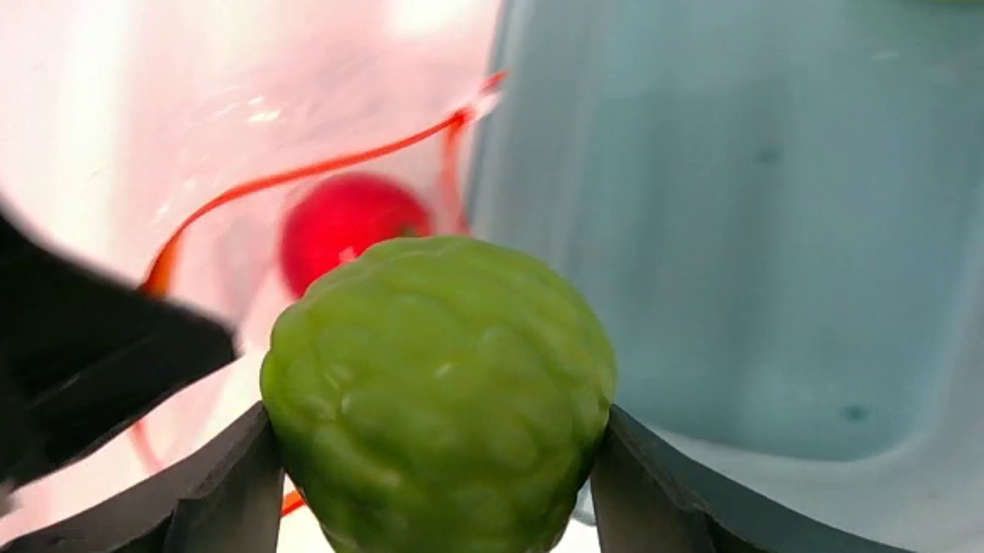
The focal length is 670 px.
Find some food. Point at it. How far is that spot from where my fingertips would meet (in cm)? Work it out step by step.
Where the fingertips would meet: pixel (439, 418), depth ~ 14.9 cm
Food: pixel (438, 374), depth ~ 11.3 cm
Forward = object depth - fingertip depth = 11.3 - 14.9 = -3.6 cm
Right of the fingertips ~ 0.0 cm
Down from the fingertips ~ -1.2 cm
Straight-line distance = sqrt(forward**2 + right**2 + down**2) = sqrt((-3.6)**2 + 0.0**2 + (-1.2)**2) = 3.8 cm
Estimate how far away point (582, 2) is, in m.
0.367
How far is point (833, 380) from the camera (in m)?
0.327
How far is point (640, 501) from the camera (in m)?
0.106
